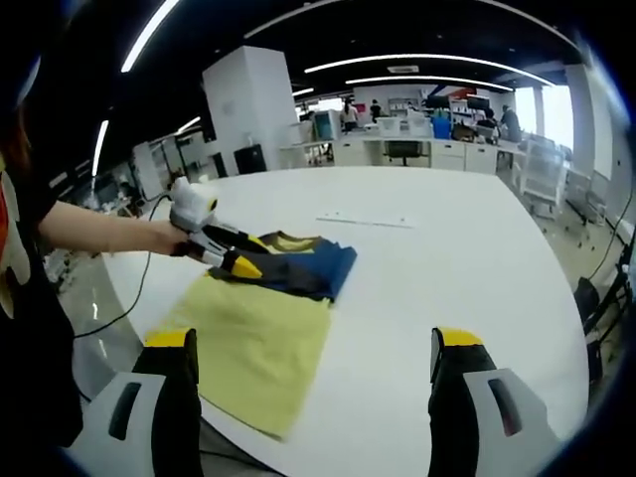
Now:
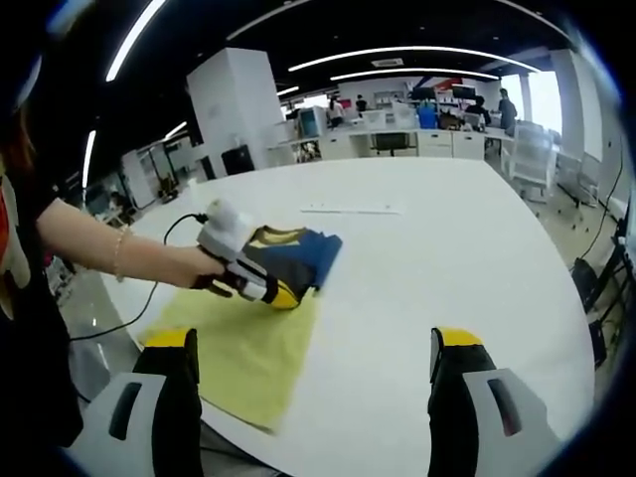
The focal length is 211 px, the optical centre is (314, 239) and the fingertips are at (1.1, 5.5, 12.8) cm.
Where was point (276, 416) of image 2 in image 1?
[285, 424]
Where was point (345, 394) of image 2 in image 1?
[354, 404]
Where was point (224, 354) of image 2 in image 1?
[232, 359]
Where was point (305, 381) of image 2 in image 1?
[316, 390]
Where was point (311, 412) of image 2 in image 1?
[320, 421]
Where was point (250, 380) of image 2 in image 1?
[260, 387]
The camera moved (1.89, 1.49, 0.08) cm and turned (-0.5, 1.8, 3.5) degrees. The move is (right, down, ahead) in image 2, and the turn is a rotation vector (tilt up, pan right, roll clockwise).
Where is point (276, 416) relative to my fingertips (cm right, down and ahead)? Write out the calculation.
In image 1: (285, 424)
Lens distortion: too large to triangulate
Depth by eye ≈ 18.5 cm
Right of the camera ≈ -4.6 cm
Down from the camera ≈ 21.6 cm
Offset = (right, down, depth) - fingertips = (-4.6, 21.6, 18.5) - (1.1, 5.5, 12.8) = (-5.7, 16.1, 5.7) cm
Would closing now pinch that exact spot? no
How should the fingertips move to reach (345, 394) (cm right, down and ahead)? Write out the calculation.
In image 1: (354, 404)
Lens distortion: too large to triangulate
Depth by eye ≈ 20.0 cm
Right of the camera ≈ 3.7 cm
Down from the camera ≈ 18.4 cm
Offset = (right, down, depth) - fingertips = (3.7, 18.4, 20.0) - (1.1, 5.5, 12.8) = (2.6, 12.9, 7.2) cm
Would closing now pinch that exact spot? no
